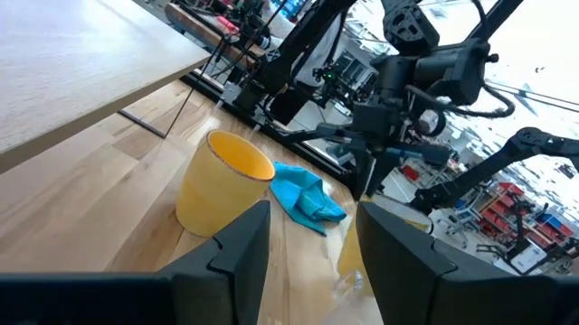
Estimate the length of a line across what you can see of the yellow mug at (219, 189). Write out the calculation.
Actual span: about 12.3 cm
Opposite edges: (195, 234), (247, 141)
Span in pixels = sqrt((247 - 195)^2 + (234 - 141)^2) = 107 px
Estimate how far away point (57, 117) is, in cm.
13.0
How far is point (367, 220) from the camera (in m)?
0.09
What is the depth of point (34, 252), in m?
0.22
